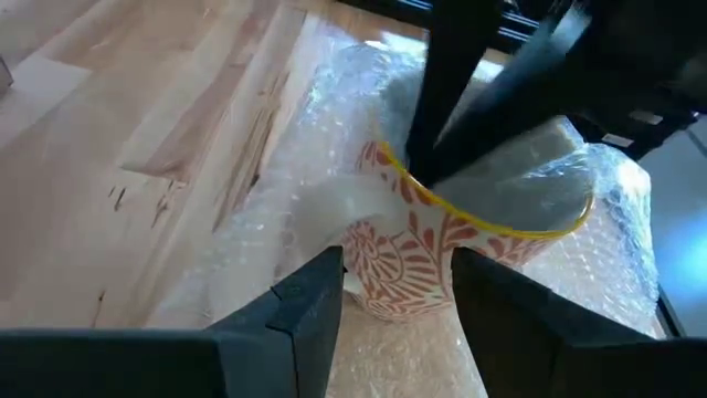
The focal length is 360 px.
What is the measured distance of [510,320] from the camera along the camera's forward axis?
0.07 m

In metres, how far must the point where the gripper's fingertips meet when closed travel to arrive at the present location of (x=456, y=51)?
0.07

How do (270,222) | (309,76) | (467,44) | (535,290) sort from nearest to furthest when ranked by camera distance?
(535,290)
(467,44)
(270,222)
(309,76)

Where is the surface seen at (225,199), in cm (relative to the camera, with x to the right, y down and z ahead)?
(-8.0, -0.2, 21.8)

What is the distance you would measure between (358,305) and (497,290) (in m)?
0.13

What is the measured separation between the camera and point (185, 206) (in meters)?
0.21

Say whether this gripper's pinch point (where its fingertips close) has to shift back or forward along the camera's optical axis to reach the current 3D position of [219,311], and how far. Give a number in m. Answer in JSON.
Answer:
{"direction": "forward", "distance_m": 0.063}

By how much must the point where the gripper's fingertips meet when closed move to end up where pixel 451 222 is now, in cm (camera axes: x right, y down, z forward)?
(2.2, -1.3, 1.1)

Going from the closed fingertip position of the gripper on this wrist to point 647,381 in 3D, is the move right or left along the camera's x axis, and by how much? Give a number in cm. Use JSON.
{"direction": "right", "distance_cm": 2.1}

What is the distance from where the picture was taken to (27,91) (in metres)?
0.23

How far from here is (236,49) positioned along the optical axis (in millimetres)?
312

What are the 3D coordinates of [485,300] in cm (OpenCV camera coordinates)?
(2.7, 2.0, 7.3)

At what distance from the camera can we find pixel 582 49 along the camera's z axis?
99 millimetres

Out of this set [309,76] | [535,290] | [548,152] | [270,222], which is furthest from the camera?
[309,76]

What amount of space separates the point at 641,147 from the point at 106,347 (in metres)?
0.60

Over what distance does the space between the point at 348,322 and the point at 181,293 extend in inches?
3.41

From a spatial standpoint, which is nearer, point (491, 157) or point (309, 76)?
point (491, 157)

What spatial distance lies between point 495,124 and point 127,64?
272mm

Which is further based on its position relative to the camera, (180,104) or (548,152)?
(180,104)

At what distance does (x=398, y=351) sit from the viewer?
0.625 feet

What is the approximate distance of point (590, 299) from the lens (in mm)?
248

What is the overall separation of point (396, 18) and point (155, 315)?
0.39m

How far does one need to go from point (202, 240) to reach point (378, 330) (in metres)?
0.11

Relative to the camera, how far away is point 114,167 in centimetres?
21.0

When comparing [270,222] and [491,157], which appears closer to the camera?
[491,157]

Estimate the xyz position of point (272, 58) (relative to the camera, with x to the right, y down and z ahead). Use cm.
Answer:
(-7.5, -13.0, 31.8)

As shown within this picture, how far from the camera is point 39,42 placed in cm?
25.4
